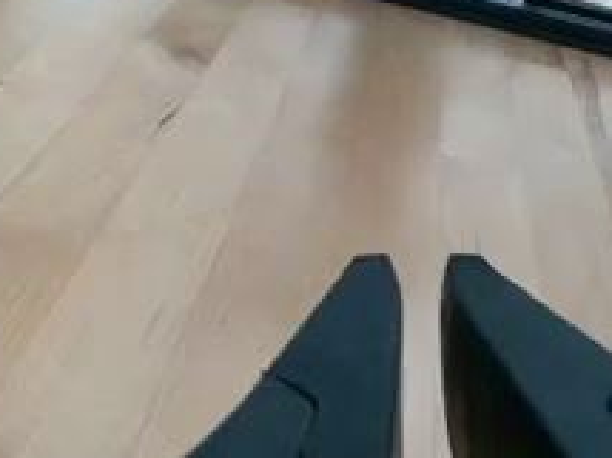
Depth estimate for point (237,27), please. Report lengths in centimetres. around 61.3cm
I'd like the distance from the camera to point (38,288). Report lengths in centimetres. around 34.5cm
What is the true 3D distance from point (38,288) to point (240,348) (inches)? around 3.1in
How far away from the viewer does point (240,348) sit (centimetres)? around 34.0cm
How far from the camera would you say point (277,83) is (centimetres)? around 54.8cm
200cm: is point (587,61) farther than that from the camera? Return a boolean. false
